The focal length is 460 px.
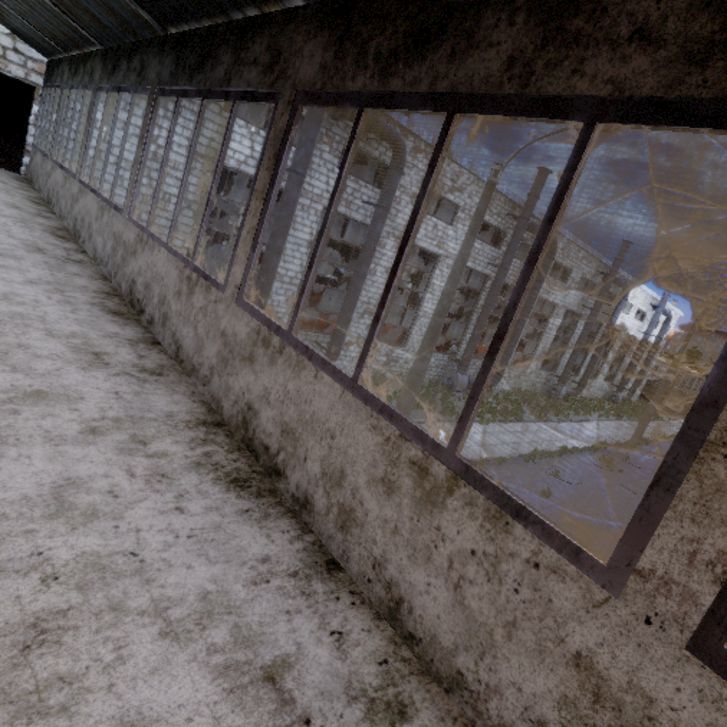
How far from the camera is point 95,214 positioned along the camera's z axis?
22.7 feet

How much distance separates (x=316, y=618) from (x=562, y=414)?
31.9 metres

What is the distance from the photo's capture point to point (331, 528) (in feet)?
8.12

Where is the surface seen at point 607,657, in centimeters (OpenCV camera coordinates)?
(78, 94, 142)

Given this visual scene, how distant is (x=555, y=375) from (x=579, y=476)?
17.1 meters

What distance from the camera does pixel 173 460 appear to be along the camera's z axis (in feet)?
9.20

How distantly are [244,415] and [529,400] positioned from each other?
29.5 m

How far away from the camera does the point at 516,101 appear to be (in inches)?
73.0

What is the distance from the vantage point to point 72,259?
640 centimetres

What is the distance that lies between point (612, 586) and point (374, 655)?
1036mm

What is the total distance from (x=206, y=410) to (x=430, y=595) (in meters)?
2.25

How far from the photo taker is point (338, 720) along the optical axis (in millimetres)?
1633

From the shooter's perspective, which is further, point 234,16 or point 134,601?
point 234,16

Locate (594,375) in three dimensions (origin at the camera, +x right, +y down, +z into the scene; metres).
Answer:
(22.53, 1.22, 42.97)

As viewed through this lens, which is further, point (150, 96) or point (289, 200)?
point (289, 200)

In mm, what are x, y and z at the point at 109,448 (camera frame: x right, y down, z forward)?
(-1410, 482, 2718)

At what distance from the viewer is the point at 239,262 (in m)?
3.53

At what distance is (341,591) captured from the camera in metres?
2.22

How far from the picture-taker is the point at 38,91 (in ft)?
39.9

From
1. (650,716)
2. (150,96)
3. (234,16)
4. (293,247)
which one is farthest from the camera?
(293,247)

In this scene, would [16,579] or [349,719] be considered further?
[16,579]

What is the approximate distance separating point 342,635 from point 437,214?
142 feet

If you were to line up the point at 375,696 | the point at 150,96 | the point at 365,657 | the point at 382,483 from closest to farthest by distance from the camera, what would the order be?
the point at 375,696 < the point at 365,657 < the point at 382,483 < the point at 150,96
